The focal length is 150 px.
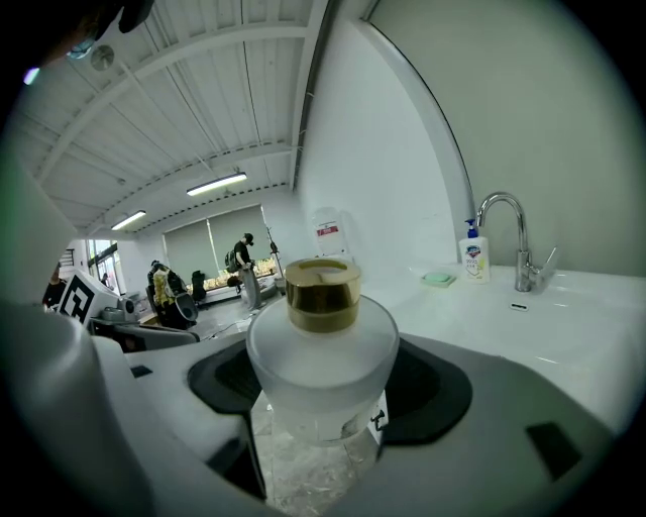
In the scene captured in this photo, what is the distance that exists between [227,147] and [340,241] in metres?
2.462

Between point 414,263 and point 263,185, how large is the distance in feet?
13.739

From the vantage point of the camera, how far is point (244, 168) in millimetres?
2698

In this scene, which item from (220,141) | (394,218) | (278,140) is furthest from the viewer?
(278,140)

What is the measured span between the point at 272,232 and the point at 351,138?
3.565 metres

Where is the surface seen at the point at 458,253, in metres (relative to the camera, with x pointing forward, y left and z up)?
(0.476, -0.517, 0.013)

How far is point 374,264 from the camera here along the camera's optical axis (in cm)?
110.5

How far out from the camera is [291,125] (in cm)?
192.5

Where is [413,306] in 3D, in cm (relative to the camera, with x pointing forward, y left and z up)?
(43.1, -28.1, -15.6)

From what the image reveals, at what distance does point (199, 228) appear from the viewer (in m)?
3.608

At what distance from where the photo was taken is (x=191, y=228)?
3529 mm

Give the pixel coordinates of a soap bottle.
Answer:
(470, 257)

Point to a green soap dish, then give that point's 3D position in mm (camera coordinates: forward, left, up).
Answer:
(439, 279), at (480, -422, -80)

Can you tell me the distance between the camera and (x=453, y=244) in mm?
483

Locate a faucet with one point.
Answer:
(523,269)

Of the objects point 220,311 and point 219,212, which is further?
point 219,212

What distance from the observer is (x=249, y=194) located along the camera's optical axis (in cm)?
383.3

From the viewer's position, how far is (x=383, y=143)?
0.681m

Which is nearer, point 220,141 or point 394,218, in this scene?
point 394,218

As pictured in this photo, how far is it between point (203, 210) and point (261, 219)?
1770 mm

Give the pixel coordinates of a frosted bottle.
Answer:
(321, 353)
